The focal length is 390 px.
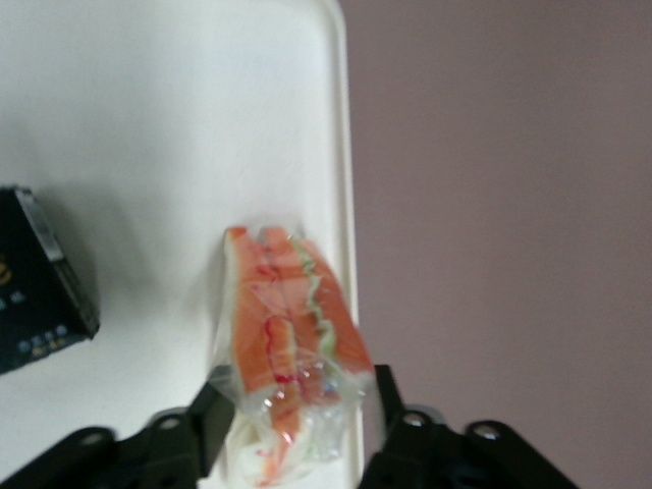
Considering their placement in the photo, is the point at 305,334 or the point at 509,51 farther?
the point at 509,51

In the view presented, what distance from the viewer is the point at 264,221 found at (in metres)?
0.22

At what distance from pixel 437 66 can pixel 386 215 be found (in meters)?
0.10

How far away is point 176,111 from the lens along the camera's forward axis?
0.20 metres

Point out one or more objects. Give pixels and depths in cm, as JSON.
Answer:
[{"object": "sandwich", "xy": [290, 347], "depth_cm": 13.4}, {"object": "small black box", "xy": [41, 280], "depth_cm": 16.0}]

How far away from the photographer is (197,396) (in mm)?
122

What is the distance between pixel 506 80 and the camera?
0.28 m

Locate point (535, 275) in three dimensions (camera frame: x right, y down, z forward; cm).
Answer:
(15.5, 2.3, 29.6)

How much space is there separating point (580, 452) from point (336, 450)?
0.29 meters

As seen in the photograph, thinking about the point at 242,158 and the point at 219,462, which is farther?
the point at 242,158

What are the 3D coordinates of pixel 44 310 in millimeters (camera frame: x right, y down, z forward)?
(-118, 27, 161)

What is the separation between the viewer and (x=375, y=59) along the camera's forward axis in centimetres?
24.3

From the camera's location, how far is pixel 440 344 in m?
0.27

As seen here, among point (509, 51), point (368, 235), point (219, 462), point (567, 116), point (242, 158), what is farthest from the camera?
point (567, 116)

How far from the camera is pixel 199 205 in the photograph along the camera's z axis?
0.21m

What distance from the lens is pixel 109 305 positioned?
0.655ft

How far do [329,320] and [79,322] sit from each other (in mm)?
108

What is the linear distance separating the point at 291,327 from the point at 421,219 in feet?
0.48
